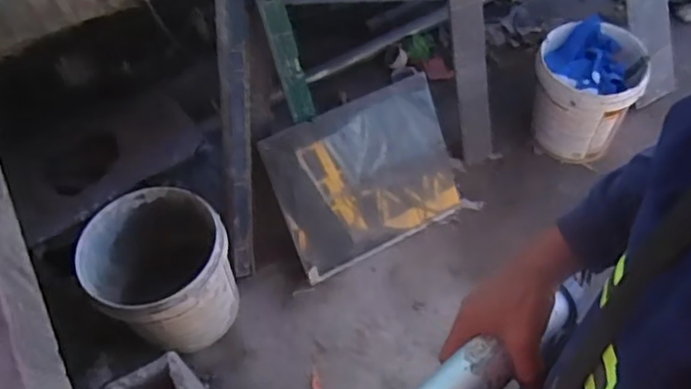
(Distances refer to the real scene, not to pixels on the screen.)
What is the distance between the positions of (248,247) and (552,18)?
4.321 feet

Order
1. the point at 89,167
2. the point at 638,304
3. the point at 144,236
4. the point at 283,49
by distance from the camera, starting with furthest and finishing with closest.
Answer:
the point at 89,167 > the point at 144,236 > the point at 283,49 > the point at 638,304

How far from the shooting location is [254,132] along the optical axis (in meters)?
1.454

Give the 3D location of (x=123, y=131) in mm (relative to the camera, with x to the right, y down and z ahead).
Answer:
(-591, -174, 1728)

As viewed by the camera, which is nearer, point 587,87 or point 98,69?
point 587,87

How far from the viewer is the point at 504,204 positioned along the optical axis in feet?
5.514

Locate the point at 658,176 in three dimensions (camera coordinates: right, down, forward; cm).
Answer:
(16.4, -0.9, 30.3)

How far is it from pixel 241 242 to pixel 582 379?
4.122ft

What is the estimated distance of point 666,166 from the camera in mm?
296

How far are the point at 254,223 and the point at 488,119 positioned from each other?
79.3cm

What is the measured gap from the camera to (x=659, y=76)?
1.927m

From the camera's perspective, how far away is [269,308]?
1.591 metres

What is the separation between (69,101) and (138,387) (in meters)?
1.178

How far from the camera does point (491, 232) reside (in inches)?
64.51

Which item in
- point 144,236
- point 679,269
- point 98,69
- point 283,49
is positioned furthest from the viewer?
point 98,69

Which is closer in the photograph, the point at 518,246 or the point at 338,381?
the point at 338,381

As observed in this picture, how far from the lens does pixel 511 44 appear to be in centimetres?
202.1

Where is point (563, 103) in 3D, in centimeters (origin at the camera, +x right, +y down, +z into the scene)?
(59.4, -24.6, 159.1)

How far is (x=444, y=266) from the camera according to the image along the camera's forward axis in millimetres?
1616

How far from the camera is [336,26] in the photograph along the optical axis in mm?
2133

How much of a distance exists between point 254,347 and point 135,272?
351 mm

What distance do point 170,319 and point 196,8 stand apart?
0.991 metres

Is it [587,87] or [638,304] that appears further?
[587,87]
